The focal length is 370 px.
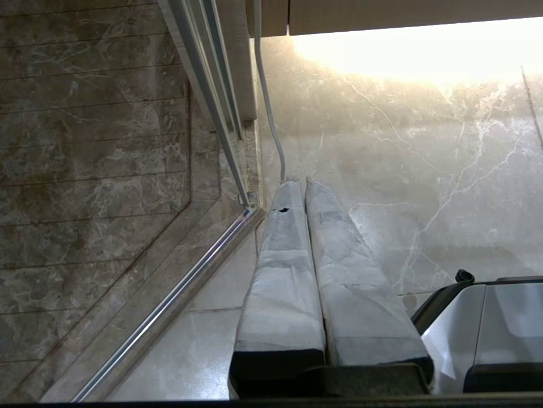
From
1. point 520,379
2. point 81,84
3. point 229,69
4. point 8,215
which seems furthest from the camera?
point 81,84

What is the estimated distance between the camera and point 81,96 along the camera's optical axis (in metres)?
0.71

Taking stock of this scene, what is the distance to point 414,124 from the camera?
0.71m

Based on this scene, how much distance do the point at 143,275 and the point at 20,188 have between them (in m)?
0.28

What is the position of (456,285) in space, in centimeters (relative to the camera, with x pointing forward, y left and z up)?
(41.0, -20.6, -9.1)

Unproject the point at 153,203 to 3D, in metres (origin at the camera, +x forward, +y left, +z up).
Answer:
(0.649, 0.213, 0.000)

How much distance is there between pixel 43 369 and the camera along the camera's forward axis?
1.874 feet

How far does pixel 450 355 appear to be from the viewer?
0.39 m

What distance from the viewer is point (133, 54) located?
73.2 centimetres

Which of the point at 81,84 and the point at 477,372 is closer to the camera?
the point at 477,372

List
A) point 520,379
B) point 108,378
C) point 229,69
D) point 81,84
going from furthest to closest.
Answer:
point 81,84 → point 108,378 → point 229,69 → point 520,379

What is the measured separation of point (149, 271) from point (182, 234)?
0.265 ft

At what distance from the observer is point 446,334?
1.294 feet

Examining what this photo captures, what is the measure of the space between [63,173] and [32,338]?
0.28m

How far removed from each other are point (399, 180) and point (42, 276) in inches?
25.46

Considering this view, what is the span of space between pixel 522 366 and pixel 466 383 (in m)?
0.06

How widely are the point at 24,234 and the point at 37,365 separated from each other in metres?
0.22

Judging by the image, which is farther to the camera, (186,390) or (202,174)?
(202,174)

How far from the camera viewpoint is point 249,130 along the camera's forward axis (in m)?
0.67

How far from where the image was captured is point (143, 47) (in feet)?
2.41

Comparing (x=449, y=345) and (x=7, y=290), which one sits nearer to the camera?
(x=449, y=345)

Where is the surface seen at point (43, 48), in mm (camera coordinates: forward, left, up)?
(738, 465, 315)

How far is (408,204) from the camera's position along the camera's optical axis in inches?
26.31
